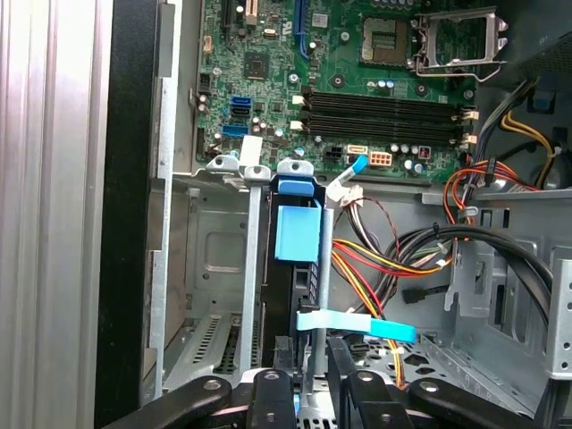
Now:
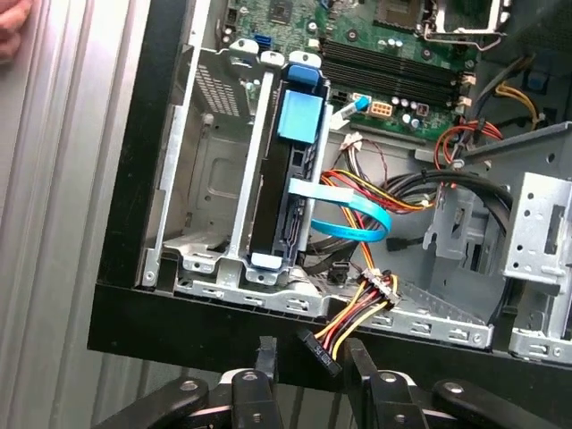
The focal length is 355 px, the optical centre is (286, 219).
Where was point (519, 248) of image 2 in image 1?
[566, 345]
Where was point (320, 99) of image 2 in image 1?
[318, 209]
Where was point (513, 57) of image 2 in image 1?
[515, 81]
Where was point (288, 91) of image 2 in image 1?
[280, 207]
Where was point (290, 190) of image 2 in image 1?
[298, 327]
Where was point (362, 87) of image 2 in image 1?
[356, 136]
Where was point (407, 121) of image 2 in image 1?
[409, 167]
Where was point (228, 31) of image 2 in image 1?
[203, 98]
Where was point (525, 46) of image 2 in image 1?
[527, 71]
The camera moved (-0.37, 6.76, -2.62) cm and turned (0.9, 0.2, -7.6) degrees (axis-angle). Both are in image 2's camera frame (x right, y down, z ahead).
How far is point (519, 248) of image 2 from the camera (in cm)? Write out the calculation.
Same point in image 1: (566, 345)
Lens distortion: small
Without the rotation = (566, 345) rotated by (-0.9, -0.2, 7.6) degrees = (546, 387)
Shift in y = 387 − 248 = 139 px
Pixels from centre = 387 − 219 = 168 px
Depth = (focal length × move down − pixels from centre × move ahead) / shift = (355 × 6.76 − 168 × (-2.62)) / 139 = (2399.8 − (-440.16)) / 139 = 2839.96 / 139 = 20.4 cm
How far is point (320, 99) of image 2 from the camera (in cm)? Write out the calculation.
Same point in image 1: (318, 209)
Lens distortion: small
Without the rotation = (318, 209) rotated by (-0.9, -0.2, 7.6) degrees = (317, 219)
Shift in y = 219 − 99 = 120 px
Pixels from centre = 219 − 219 = 0 px
Depth = (focal length × move down − pixels from centre × move ahead) / shift = (355 × 6.76 − 0 × (-2.62)) / 120 = (2399.8 − 0) / 120 = 2399.8 / 120 = 20.0 cm
